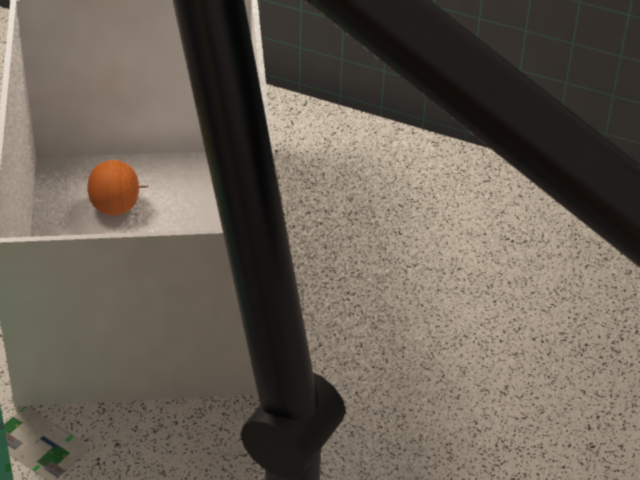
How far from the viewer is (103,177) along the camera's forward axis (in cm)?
168.7

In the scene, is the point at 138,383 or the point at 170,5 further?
the point at 170,5

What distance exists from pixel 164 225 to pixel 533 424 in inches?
18.46

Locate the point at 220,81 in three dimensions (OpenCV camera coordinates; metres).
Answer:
(-0.067, -0.107, 1.049)

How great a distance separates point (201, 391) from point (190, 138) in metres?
0.375

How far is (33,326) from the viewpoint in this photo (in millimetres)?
1451

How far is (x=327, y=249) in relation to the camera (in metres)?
1.699

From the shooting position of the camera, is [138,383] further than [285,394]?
Yes

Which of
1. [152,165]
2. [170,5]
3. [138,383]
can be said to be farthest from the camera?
[152,165]

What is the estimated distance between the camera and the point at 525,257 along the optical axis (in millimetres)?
1698

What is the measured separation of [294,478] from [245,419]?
0.238 meters

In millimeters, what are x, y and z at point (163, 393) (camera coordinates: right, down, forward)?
(-154, 151, 1531)

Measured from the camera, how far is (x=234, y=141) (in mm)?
1079

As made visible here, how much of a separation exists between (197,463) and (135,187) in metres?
0.359

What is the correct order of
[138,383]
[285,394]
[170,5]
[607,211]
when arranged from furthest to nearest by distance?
[170,5], [138,383], [285,394], [607,211]

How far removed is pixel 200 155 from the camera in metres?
1.805

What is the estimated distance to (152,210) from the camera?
1734 mm

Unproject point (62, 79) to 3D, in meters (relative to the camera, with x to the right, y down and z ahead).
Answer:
(-0.285, -0.178, 1.722)

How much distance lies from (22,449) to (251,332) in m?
0.393

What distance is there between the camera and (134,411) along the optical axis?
1.524 m

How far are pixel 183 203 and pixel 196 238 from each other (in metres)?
0.355

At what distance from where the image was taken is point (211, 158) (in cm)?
109.7

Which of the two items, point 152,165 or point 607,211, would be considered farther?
point 152,165
